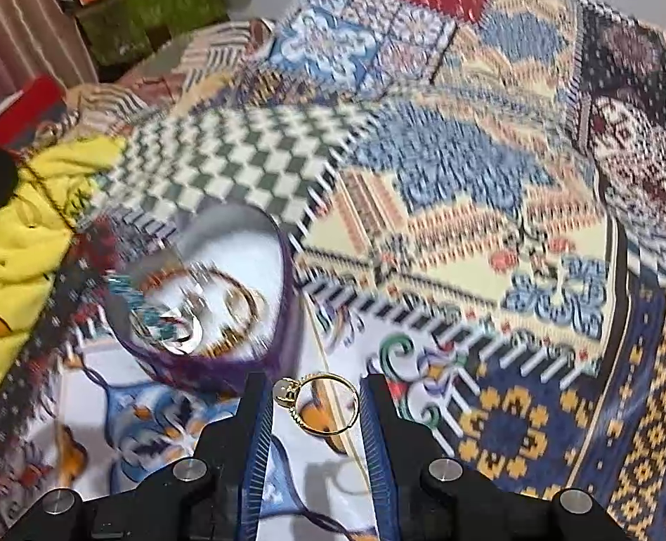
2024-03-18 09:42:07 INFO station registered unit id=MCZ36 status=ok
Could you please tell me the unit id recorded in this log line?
MCZ36

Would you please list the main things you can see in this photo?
Gripper, ring, heart-shaped container, jewellery, patterned fabric, yellow cloth

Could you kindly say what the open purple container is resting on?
The purple container is resting on the patchwork-patterned fabric.

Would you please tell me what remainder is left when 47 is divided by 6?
The remainder is 5, because 6 times 7 is 42 and 47 minus 42 is 5.

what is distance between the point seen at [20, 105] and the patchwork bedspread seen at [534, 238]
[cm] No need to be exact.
127 centimetres.

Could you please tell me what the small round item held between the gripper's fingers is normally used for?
Wearing as jewellery

